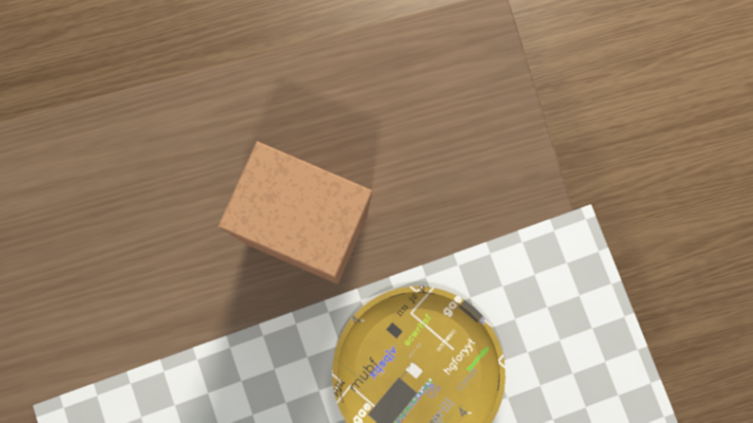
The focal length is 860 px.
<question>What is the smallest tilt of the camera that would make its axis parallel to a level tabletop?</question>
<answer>83 degrees.</answer>
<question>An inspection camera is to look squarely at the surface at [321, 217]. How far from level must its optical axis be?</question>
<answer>90 degrees.</answer>
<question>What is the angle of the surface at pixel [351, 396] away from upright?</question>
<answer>64 degrees.</answer>
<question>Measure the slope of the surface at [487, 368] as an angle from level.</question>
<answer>25 degrees.</answer>
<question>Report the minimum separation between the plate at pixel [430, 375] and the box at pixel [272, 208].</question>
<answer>26 millimetres.</answer>
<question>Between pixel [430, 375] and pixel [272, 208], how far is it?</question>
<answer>216 millimetres.</answer>
